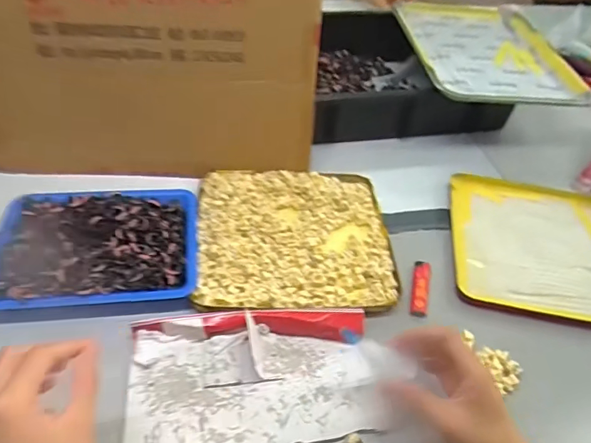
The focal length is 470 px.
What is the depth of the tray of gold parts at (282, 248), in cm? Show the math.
Opposite edges: (198, 243), (391, 243)
Real size ~ 24.3 cm
Size in the image = 391 - 198 = 193 px
Depth = focal length * real size / size in the image = 470 * 24.3 / 193 = 59.2 cm
